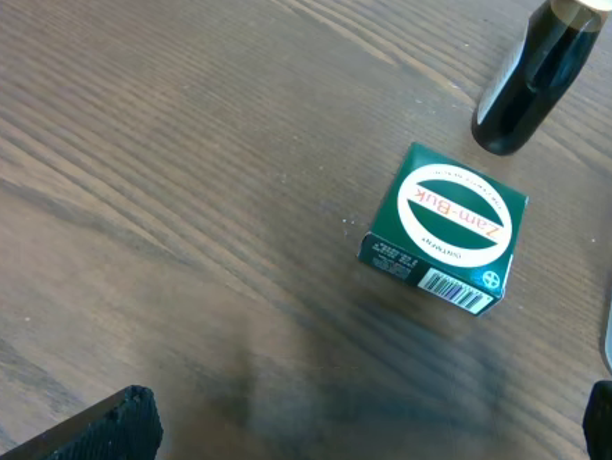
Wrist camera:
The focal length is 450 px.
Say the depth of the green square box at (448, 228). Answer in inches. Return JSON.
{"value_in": 8.0}
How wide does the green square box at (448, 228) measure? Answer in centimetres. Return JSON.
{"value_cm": 6.3}
